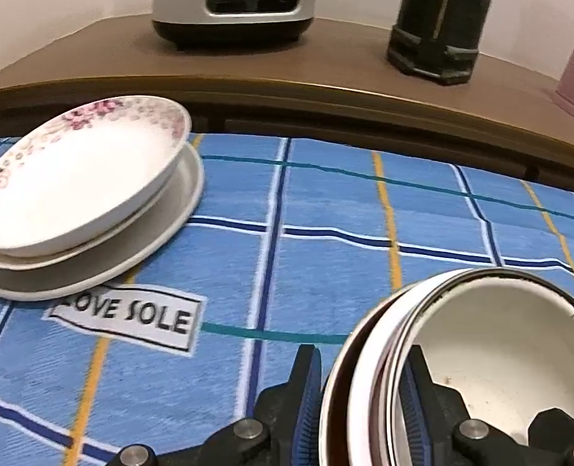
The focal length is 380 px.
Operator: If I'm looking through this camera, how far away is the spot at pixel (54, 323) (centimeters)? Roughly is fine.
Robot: approx. 18 cm
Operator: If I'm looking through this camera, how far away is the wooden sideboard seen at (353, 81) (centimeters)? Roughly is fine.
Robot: approx. 35 cm
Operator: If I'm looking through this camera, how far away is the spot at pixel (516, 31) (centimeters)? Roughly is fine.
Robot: approx. 57 cm
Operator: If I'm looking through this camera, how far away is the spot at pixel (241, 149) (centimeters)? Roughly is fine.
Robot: approx. 32 cm
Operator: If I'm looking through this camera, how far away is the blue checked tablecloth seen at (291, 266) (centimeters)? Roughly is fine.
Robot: approx. 23 cm
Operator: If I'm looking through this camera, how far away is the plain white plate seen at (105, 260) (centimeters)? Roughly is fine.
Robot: approx. 20 cm
